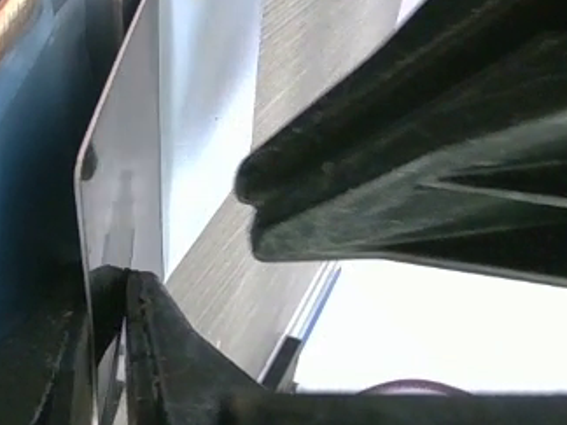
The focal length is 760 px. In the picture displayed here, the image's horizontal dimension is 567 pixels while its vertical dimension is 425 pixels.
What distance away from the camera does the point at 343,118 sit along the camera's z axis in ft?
0.51

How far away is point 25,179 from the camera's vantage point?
0.10m

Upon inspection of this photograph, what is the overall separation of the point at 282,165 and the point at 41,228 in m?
0.06

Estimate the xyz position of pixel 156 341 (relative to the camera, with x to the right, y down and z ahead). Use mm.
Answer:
(-17, 17, 101)

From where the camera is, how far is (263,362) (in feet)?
1.51

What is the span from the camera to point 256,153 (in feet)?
0.53

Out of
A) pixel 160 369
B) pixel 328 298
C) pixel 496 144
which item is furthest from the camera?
pixel 328 298

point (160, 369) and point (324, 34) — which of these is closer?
point (160, 369)

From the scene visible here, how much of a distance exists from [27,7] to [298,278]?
0.40 metres

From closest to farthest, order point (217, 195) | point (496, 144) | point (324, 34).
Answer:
point (496, 144), point (217, 195), point (324, 34)

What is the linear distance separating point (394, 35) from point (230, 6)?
3.5 centimetres

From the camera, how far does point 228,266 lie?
0.29 meters

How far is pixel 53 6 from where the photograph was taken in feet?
0.35

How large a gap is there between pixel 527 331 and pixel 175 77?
2.065ft

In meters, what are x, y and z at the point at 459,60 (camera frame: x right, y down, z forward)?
(0.032, -0.029, 0.153)

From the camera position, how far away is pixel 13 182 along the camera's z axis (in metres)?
0.10

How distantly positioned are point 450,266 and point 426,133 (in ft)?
0.13

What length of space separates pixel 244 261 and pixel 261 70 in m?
0.09

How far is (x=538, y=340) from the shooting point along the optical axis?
718 millimetres

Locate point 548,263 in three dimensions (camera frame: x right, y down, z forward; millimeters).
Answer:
(54, 11, 175)

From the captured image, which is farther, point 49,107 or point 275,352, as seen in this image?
point 275,352

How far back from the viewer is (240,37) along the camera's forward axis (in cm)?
17.7
